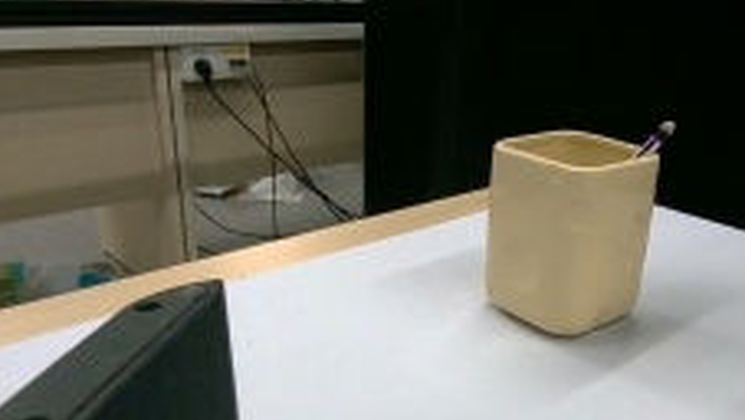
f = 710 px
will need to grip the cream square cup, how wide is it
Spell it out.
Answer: Nine centimetres.
